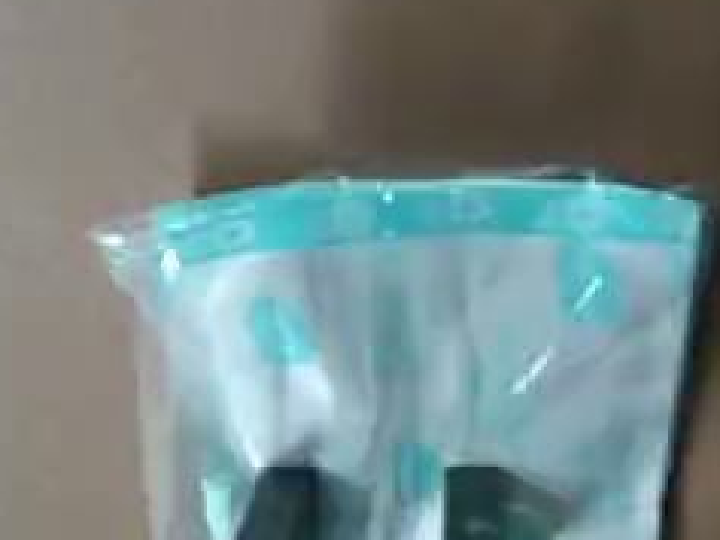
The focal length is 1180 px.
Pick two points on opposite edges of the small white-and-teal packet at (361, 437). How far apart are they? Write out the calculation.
Real size ≈ 7.2 cm
Edge pixels: (148, 476), (683, 380)
Size in pixels = √((683 - 148)² + (476 - 380)²) = 544 px
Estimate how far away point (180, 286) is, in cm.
13.5
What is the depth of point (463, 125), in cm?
13.5
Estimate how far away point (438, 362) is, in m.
0.137
